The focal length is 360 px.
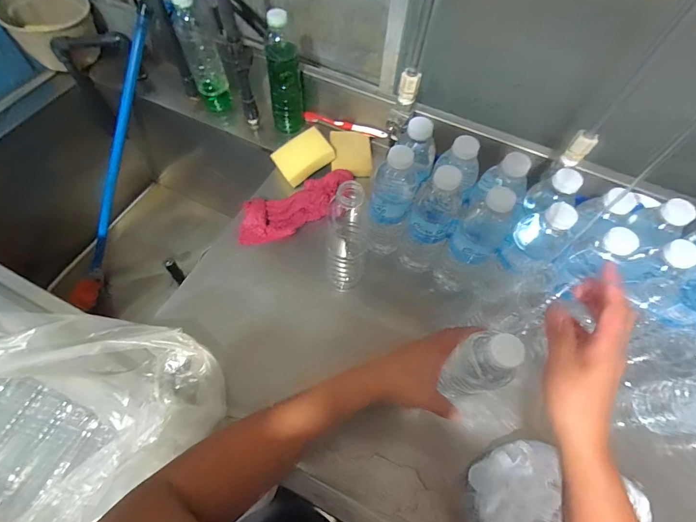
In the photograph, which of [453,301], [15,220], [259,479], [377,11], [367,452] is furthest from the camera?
[15,220]

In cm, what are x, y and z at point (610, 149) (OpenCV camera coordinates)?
(45.0, -19.1, 62.3)

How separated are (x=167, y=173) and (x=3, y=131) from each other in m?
0.367

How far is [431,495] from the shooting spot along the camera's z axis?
438mm

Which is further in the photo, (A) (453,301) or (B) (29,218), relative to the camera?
(B) (29,218)

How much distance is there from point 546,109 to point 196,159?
90.0cm

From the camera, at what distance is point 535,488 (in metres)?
0.423

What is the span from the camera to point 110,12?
782 mm

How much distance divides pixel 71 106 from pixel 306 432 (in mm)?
941

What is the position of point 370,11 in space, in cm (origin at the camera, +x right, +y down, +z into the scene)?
(4.0, -45.8, 66.8)

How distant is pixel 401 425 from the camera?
1.590ft

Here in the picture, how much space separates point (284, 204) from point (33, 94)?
2.140ft

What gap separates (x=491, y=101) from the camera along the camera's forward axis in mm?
689

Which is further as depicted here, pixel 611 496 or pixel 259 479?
pixel 259 479

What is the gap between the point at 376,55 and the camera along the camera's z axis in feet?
2.402

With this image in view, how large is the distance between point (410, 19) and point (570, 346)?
0.581 metres

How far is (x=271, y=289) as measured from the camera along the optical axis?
60.2 centimetres

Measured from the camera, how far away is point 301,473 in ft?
1.404

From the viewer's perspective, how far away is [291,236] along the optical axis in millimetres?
613

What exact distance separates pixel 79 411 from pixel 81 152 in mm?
639

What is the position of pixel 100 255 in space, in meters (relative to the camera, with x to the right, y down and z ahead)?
(-0.652, -0.014, 0.926)

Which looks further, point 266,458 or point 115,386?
point 115,386

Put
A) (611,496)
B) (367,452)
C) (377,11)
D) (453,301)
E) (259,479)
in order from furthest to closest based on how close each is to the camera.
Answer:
(377,11) > (453,301) > (367,452) > (259,479) > (611,496)
